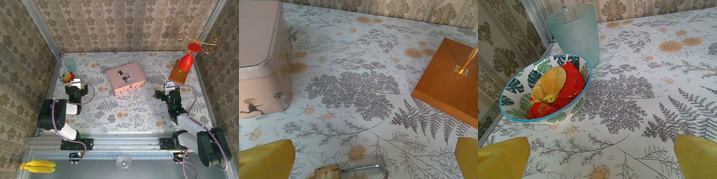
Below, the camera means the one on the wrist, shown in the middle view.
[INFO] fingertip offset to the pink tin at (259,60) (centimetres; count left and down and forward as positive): (12.0, -2.3, 9.6)
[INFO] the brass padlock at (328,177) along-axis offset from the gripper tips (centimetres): 4.3
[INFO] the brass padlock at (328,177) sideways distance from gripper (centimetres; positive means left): 4.8
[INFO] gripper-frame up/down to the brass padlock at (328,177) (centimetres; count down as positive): 8.7
